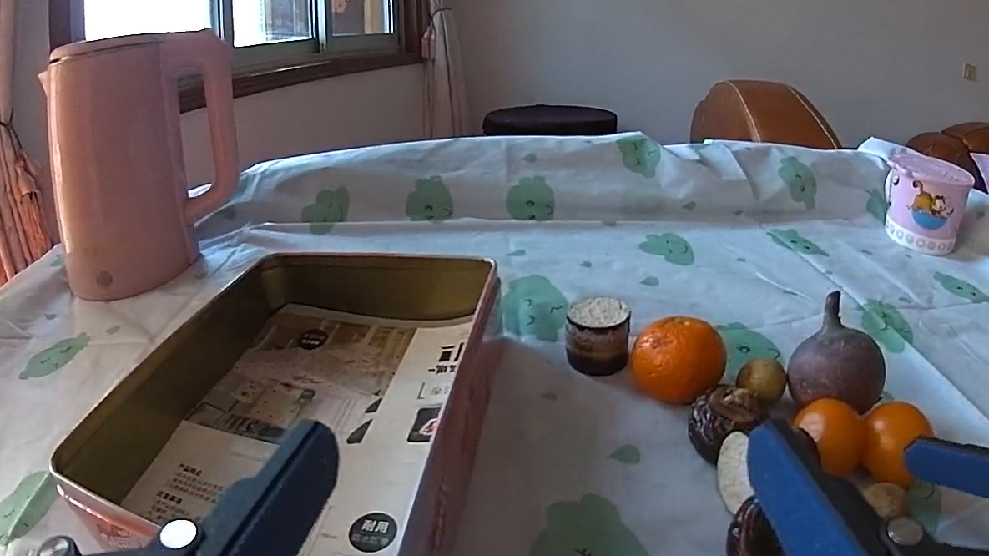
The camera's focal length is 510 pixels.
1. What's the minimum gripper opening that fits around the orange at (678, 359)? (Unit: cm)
4.6 cm
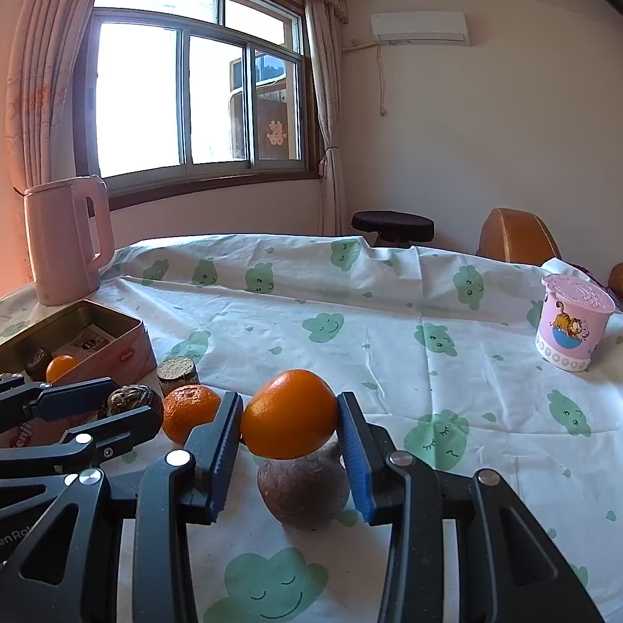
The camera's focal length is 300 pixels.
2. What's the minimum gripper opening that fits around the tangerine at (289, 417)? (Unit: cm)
3.8 cm
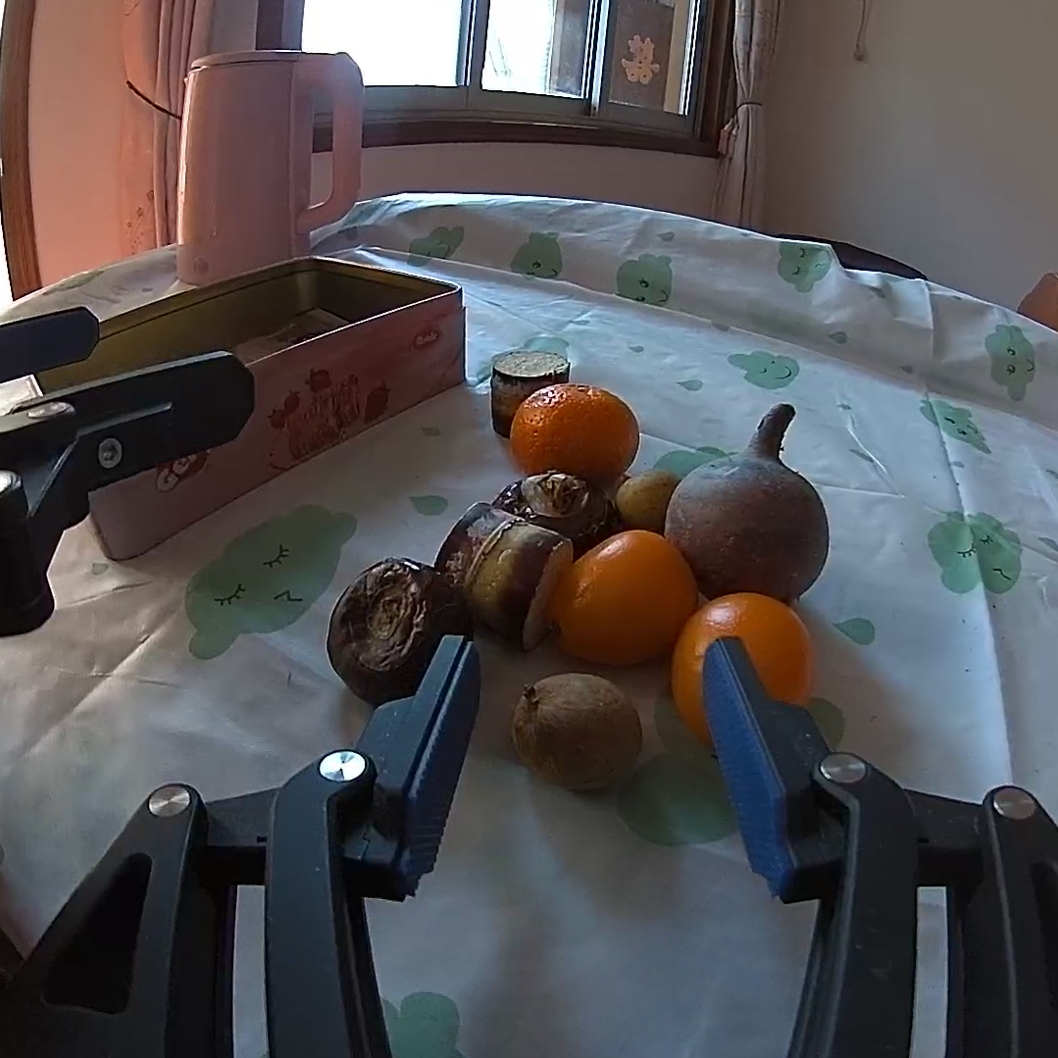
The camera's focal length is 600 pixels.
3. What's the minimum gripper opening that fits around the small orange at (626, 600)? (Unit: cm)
3.8 cm
